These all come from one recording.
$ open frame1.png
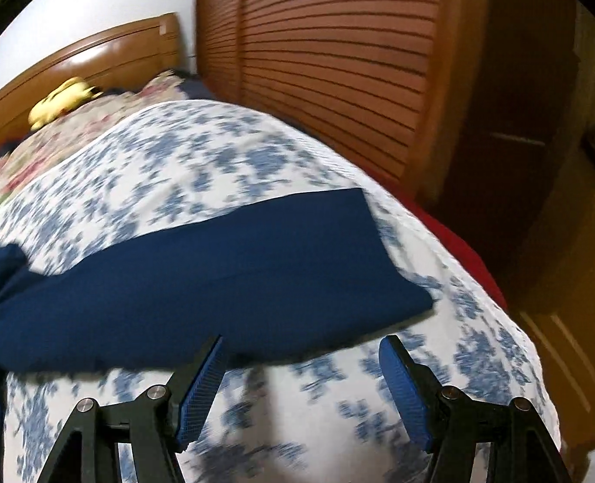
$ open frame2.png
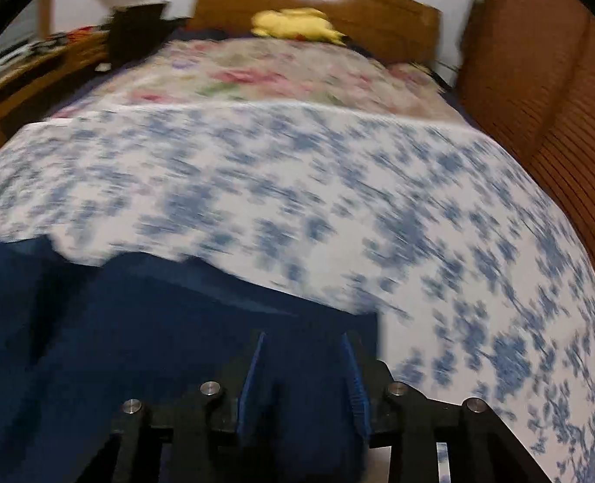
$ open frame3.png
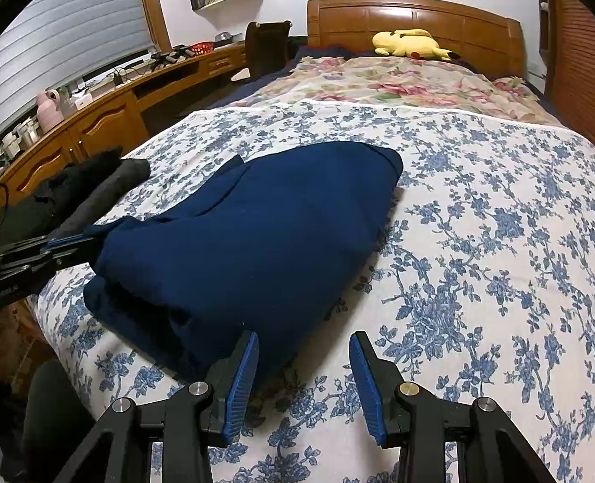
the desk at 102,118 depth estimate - 89.6 cm.
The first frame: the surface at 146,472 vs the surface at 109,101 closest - The surface at 146,472.
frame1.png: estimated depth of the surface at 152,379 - 12.7 cm.
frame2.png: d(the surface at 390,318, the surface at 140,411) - 22.8 cm.
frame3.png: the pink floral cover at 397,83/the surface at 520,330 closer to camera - The surface at 520,330.
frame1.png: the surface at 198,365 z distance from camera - 8.7 cm.
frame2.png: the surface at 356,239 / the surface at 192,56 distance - 114.3 cm.
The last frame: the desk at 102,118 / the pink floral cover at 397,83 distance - 130.3 cm.
